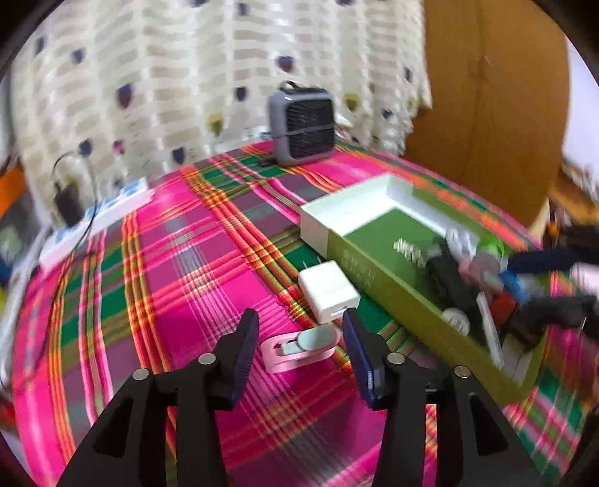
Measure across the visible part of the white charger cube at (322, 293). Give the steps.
Actual size ~ 3.4 cm
Endpoints: (307, 301), (348, 280)
Size in the image = sqrt((348 - 307)**2 + (301 - 280)**2) = 46 px
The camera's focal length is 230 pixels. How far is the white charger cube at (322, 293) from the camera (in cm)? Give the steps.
Distance from the camera = focal length * actual size / size in the image = 230 * 3.4 / 46 = 17.0 cm
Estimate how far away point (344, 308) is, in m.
0.160
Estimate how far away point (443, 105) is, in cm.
67.8
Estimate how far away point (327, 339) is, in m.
0.133
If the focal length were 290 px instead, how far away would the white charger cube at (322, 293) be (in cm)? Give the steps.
Distance from the camera = focal length * actual size / size in the image = 290 * 3.4 / 46 = 21.4 cm
